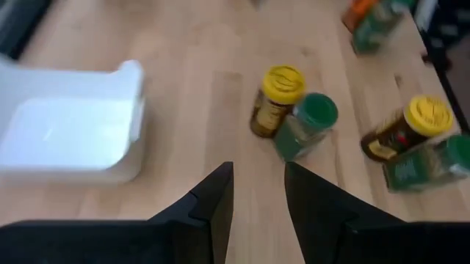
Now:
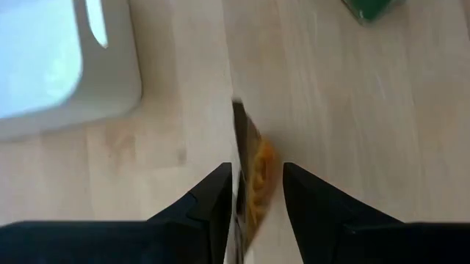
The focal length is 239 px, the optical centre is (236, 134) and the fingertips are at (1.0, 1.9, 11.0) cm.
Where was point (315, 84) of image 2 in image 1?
[253, 190]
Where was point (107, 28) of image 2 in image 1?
[140, 130]
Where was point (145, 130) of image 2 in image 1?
[132, 198]
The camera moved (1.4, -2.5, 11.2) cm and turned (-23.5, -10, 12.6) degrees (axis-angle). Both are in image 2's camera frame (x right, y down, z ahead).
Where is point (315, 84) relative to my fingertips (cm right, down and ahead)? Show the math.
Same point in image 1: (253, 190)
Lens distortion: small
Corrected for the turn = (253, 190) rotated by (23.5, 10, -12.6) degrees = (297, 81)
Parallax in x = 297 - 315 = -18 px
Pixels from centre = 297 - 236 = 61 px
Depth = (focal length * move right - pixels from centre * move ahead) / parallax = (239 * 1.4 - 61 * 11.2) / (-18) = (334.6 - 683.2) / (-18) = -348.6 / (-18) = 19.4 cm
Right of the camera = (x - centre x) * depth / focal length = (315 - 236) * 19.4 / 239 = 6.4 cm
Down from the camera = (y - centre y) * depth / focal length = (84 - 134) * 19.4 / 239 = -4.1 cm
Offset = (right, down, depth) - fingertips = (6.4, -4.1, 19.4) - (1.0, 1.9, 11.0) = (5.4, -6.0, 8.4) cm
If I closed now, would that point be between the fingertips? no
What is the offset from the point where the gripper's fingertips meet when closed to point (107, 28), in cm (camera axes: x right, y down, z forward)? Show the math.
Same point in image 1: (140, 130)
Lens distortion: small
Corrected for the turn = (140, 130) rotated by (23.5, 10, -12.6) degrees = (171, 47)
Parallax in x = 171 - 107 = 64 px
Pixels from centre = 171 - 236 = -65 px
Depth = (focal length * move right - pixels from centre * move ahead) / parallax = (239 * 1.4 - (-65) * 11.2) / 64 = (334.6 - (-728)) / 64 = 1062.6 / 64 = 16.6 cm
Right of the camera = (x - centre x) * depth / focal length = (107 - 236) * 16.6 / 239 = -9.0 cm
Down from the camera = (y - centre y) * depth / focal length = (28 - 134) * 16.6 / 239 = -7.4 cm
Offset = (right, down, depth) - fingertips = (-9.0, -7.4, 16.6) - (1.0, 1.9, 11.0) = (-10.0, -9.3, 5.6) cm
If I closed now, would that point be between the fingertips? no
